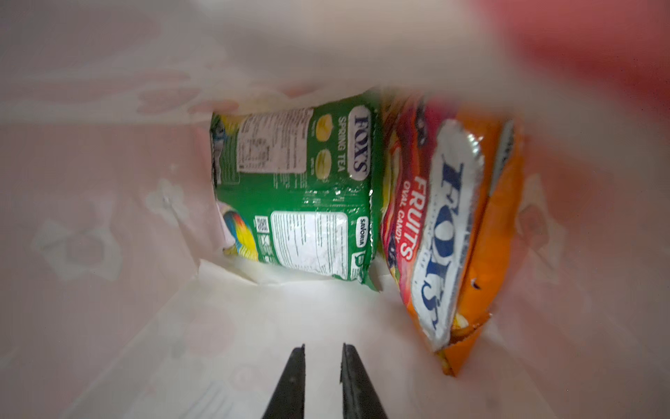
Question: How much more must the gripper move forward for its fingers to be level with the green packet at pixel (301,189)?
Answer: 9.2cm

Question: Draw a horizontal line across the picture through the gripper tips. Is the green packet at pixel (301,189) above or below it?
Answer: above

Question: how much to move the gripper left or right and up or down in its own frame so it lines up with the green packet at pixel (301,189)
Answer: 1.3cm to the left, 3.6cm up

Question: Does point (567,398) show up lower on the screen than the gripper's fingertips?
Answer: yes

